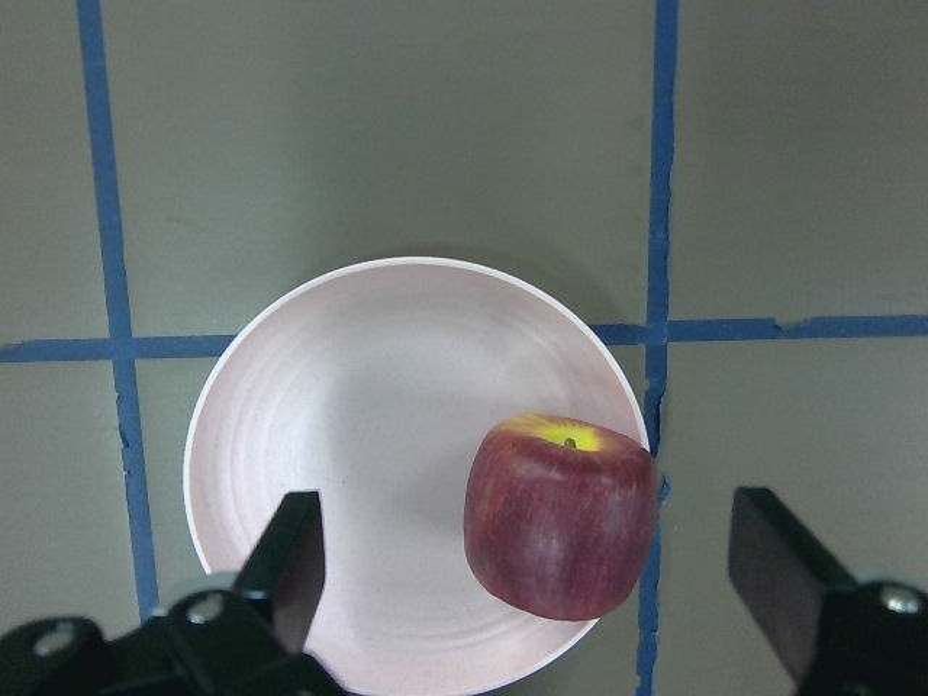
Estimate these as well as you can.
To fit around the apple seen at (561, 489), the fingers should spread 7.1cm.
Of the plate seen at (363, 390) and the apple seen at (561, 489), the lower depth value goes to the apple.
